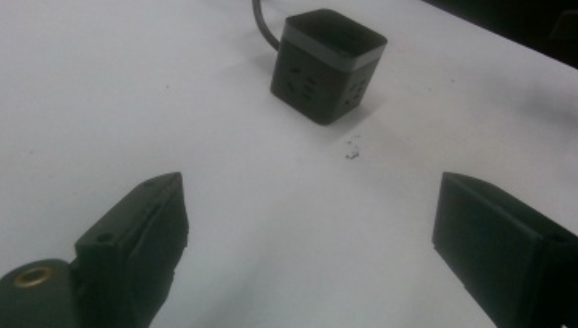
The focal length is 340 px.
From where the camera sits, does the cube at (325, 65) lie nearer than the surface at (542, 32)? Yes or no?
yes
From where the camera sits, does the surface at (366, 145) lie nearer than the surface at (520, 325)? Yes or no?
no
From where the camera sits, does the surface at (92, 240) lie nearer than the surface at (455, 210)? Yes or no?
yes
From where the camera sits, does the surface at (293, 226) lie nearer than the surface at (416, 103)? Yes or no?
yes
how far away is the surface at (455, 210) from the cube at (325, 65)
It's about 15.7cm.
